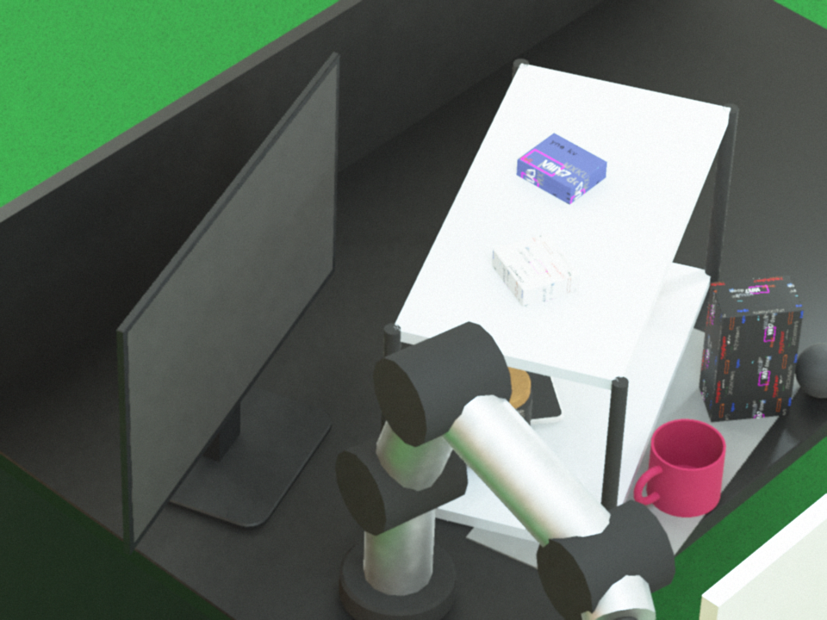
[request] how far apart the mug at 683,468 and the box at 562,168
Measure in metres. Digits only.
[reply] 0.38
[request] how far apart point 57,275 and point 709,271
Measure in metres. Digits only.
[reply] 0.82
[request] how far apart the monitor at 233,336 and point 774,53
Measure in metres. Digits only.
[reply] 1.10
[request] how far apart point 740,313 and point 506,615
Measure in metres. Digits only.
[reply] 0.46
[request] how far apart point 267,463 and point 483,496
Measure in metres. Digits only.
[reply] 0.26
